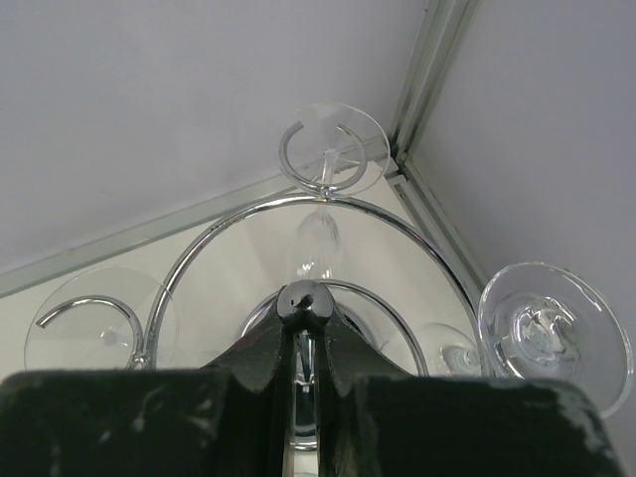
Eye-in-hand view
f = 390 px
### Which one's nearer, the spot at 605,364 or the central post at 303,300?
central post at 303,300

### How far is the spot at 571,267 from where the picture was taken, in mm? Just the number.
354

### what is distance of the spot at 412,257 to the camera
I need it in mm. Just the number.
435

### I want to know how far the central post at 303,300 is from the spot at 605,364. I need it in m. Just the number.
0.143

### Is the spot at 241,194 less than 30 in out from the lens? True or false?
true

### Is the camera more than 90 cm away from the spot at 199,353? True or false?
false

